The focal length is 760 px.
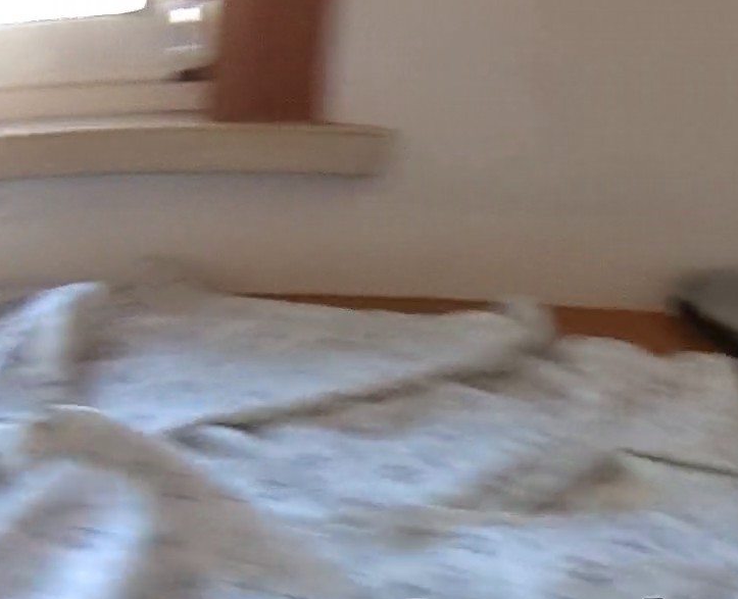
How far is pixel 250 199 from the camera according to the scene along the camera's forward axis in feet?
1.561

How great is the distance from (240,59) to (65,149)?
4.86 inches

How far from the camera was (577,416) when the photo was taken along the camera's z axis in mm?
346

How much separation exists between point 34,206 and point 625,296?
40.5cm

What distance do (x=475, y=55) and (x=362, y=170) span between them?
0.325ft

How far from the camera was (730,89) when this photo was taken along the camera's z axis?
47.8 centimetres

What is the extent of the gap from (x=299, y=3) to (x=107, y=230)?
7.09 inches

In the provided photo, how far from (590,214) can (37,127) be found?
1.260 ft

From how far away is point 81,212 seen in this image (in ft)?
1.525

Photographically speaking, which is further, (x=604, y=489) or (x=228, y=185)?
(x=228, y=185)

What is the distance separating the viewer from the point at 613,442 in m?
0.324

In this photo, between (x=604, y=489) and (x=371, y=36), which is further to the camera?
(x=371, y=36)

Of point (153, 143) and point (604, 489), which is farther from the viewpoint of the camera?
point (153, 143)

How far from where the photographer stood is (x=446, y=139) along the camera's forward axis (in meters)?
0.471

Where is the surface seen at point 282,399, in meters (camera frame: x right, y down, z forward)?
(-0.040, 0.044, 0.344)

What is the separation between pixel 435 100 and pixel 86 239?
235 mm

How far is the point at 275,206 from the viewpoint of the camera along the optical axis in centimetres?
47.9

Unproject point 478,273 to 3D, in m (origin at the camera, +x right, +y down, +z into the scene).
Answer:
(0.071, -0.017, 0.501)

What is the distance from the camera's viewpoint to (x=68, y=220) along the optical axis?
46.5 cm

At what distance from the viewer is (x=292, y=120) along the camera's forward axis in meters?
0.455

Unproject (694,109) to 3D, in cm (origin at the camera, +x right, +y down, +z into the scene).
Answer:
(21.5, -13.8, 47.9)
